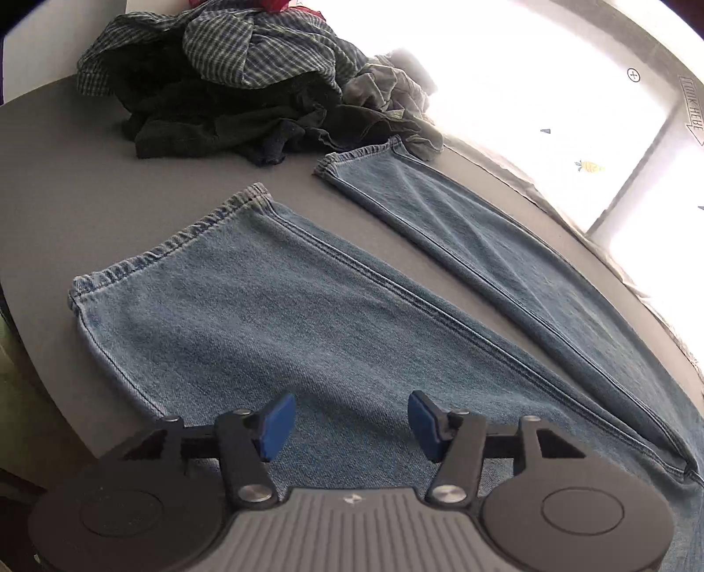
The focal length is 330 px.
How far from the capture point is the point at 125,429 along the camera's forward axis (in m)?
0.151

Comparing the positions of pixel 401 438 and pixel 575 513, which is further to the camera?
pixel 401 438

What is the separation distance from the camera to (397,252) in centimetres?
32.4

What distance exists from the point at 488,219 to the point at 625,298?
0.382 m

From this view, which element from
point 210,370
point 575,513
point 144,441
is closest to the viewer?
point 575,513

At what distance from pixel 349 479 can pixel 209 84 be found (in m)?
0.439

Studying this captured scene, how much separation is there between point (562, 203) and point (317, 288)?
2.078ft

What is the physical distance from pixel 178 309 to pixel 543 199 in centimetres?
69.5

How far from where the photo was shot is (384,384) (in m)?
0.220

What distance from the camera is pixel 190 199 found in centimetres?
28.5

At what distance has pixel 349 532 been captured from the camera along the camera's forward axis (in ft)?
0.164

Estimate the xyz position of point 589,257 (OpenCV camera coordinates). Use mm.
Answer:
(489, -132, 540)

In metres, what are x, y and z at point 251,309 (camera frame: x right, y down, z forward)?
(-0.071, -0.008, 0.227)

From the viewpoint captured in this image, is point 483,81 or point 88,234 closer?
point 88,234

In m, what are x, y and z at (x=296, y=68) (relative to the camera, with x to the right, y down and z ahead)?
(-0.064, -0.295, 0.297)

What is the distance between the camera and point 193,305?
8.40 inches

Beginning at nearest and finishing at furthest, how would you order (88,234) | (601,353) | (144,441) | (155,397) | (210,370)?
(144,441) → (155,397) → (210,370) → (88,234) → (601,353)

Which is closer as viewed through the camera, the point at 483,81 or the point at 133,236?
the point at 133,236

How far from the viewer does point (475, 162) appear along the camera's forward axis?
61.7 cm

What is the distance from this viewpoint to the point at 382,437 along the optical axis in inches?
7.68

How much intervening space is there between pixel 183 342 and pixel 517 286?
1.098 feet

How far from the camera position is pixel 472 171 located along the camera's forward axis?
0.573 metres

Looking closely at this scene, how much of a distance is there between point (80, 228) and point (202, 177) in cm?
14.6
